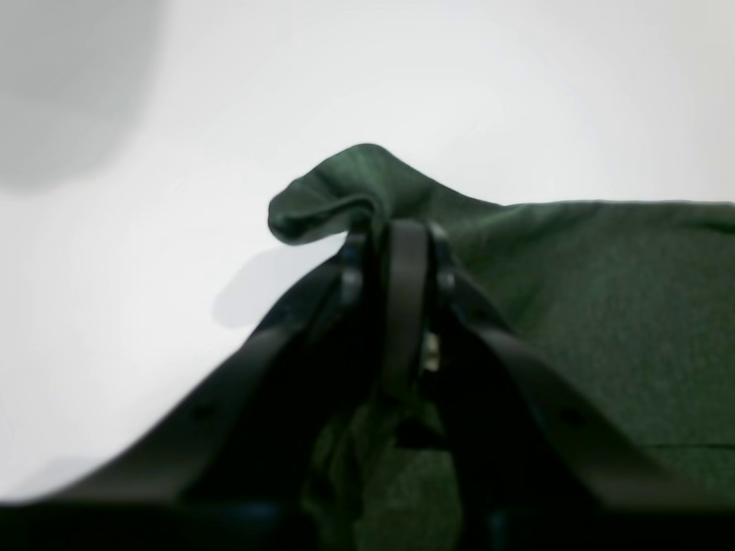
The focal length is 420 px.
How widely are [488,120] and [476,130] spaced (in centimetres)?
1.0

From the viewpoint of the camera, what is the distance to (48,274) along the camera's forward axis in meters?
0.15

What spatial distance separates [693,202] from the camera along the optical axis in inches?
7.29

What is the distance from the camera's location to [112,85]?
0.18 metres

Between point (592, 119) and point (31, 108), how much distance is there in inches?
10.17

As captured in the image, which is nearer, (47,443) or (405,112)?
(47,443)

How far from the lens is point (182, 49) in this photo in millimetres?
195

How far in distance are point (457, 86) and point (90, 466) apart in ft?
0.72

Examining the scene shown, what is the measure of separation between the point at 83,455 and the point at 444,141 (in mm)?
185

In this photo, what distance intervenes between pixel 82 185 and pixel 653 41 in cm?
31.8

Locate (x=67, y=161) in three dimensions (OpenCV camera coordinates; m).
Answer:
(-0.116, -0.044, 0.169)

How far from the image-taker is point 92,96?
180 mm

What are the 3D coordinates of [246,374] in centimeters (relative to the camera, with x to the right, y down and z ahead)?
(-2.0, 1.6, 7.0)

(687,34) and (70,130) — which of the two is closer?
(70,130)

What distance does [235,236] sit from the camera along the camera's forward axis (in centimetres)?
16.7

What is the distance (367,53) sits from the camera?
0.21 meters

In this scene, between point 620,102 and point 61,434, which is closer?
point 61,434

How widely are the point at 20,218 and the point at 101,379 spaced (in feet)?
0.23

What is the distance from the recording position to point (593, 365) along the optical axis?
160 mm

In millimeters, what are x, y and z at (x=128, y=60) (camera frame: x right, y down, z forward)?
(-104, -94, 189)

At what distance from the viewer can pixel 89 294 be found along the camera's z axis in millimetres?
153
